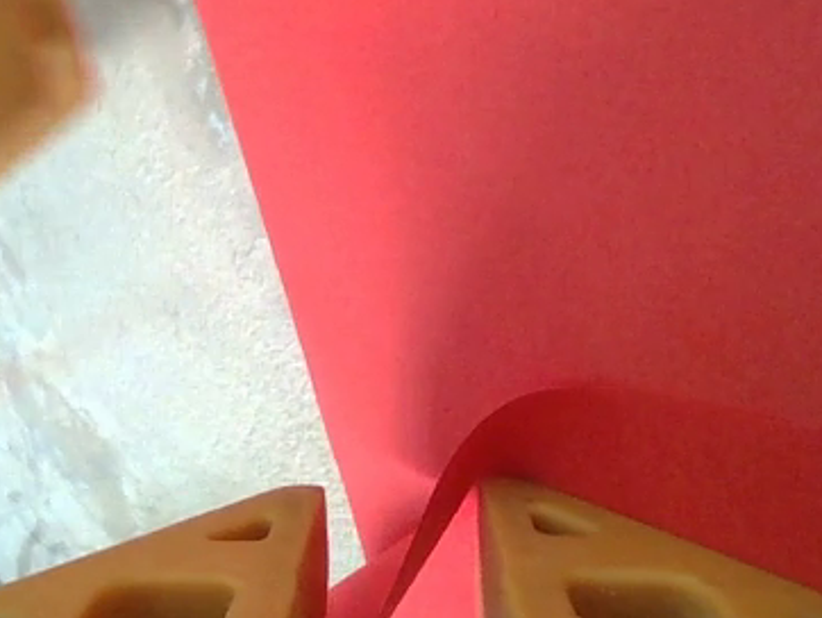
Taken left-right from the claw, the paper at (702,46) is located 1.9 cm right.
